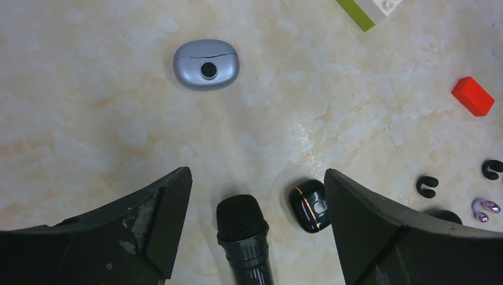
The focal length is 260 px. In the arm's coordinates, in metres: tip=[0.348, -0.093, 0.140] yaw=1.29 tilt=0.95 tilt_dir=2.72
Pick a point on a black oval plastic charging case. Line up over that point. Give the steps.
Black oval plastic charging case: at (306, 197)
Spot straight below the gripper: (233, 169)
Offset right in the picture ≈ 0.072 m
Offset up in the picture ≈ -0.029 m
Picture right, in the arm's axes = (cos(yaw), sin(yaw)) = (cos(1.29), sin(1.29)) = (0.277, 0.961)
Picture up, in the arm's axes = (-sin(yaw), cos(yaw)) = (-0.961, 0.277)
Move = offset right × picture right + offset up × picture up = 0.072 × (0.277, 0.961) + (-0.029) × (-0.961, 0.277) = (0.048, 0.061) m
New position = tip + move = (0.348, -0.093) + (0.048, 0.061) = (0.396, -0.032) m
Length of the move = √(0.048² + 0.061²) = 0.078 m
Lined up already (within 0.02 m)? 0.078 ≥ 0.02, so no
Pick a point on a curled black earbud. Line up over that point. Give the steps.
Curled black earbud: at (430, 181)
Spot straight below the gripper: (233, 169)
Offset right in the picture ≈ 0.240 m
Offset up in the picture ≈ -0.017 m
Picture right, in the arm's axes = (cos(yaw), sin(yaw)) = (cos(1.29), sin(1.29)) = (0.277, 0.961)
Picture up, in the arm's axes = (-sin(yaw), cos(yaw)) = (-0.961, 0.277)
Move = offset right × picture right + offset up × picture up = 0.240 × (0.277, 0.961) + (-0.017) × (-0.961, 0.277) = (0.083, 0.226) m
New position = tip + move = (0.348, -0.093) + (0.083, 0.226) = (0.431, 0.133) m
Length of the move = √(0.083² + 0.226²) = 0.241 m
Lined up already (within 0.02 m)? 0.241 ≥ 0.02, so no
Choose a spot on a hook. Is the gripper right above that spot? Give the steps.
Hook: at (489, 205)
Spot straight below the gripper: (233, 169)
Offset right in the picture ≈ 0.330 m
Offset up in the picture ≈ -0.050 m
Picture right, in the arm's axes = (cos(yaw), sin(yaw)) = (cos(1.29), sin(1.29)) = (0.277, 0.961)
Picture up, in the arm's axes = (-sin(yaw), cos(yaw)) = (-0.961, 0.277)
Move = offset right × picture right + offset up × picture up = 0.330 × (0.277, 0.961) + (-0.050) × (-0.961, 0.277) = (0.139, 0.303) m
New position = tip + move = (0.348, -0.093) + (0.139, 0.303) = (0.487, 0.210) m
Length of the move = √(0.139² + 0.303²) = 0.333 m
Lined up (within 0.02 m)? 0.333 ≥ 0.02, so no
